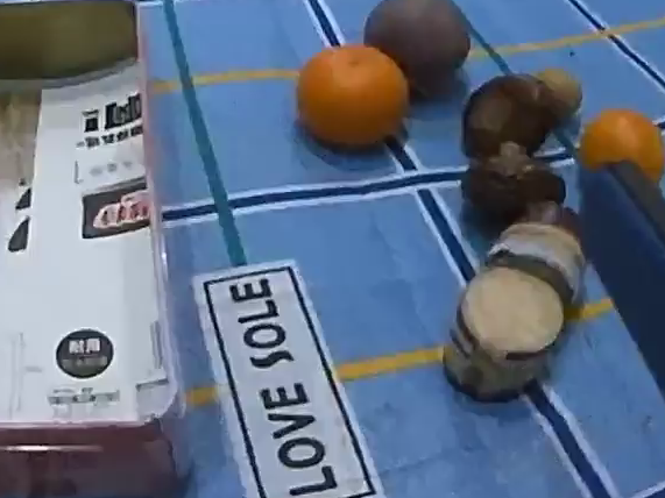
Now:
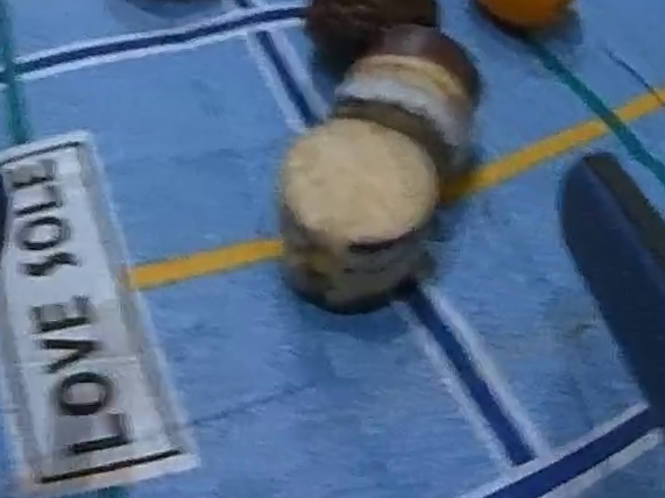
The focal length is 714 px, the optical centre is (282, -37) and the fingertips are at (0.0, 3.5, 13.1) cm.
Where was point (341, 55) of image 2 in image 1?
[491, 216]
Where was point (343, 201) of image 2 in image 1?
[502, 325]
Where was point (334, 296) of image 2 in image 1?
[484, 389]
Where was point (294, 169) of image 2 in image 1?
[469, 302]
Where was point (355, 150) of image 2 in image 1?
[509, 290]
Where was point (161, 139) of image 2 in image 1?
[349, 269]
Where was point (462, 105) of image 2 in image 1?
[581, 261]
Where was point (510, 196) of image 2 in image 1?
[601, 326]
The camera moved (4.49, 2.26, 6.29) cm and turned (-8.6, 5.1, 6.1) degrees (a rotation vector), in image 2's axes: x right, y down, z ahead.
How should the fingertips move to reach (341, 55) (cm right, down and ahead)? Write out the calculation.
Match in image 1: (491, 216)
Lens distortion: too large to triangulate
Depth by eye ≈ 20.0 cm
Right of the camera = (x - centre x) × depth / focal length = (341 - 282) × 20.0 / 714 = 1.7 cm
Down from the camera = (y - centre y) × depth / focal length = (55 - (-37)) × 20.0 / 714 = 2.6 cm
Offset = (right, down, depth) - fingertips = (1.7, 2.6, 20.0) - (0.0, 3.5, 13.1) = (1.7, -0.9, 6.9) cm
Between the fingers? no
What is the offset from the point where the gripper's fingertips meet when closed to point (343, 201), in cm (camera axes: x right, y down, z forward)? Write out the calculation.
Match in image 1: (502, 325)
Lens distortion: too large to triangulate
Depth by eye ≈ 13.9 cm
Right of the camera ≈ 1.2 cm
Down from the camera ≈ 4.8 cm
Offset = (right, down, depth) - fingertips = (1.2, 4.8, 13.9) - (0.0, 3.5, 13.1) = (1.2, 1.3, 0.8) cm
Between the fingers? maybe
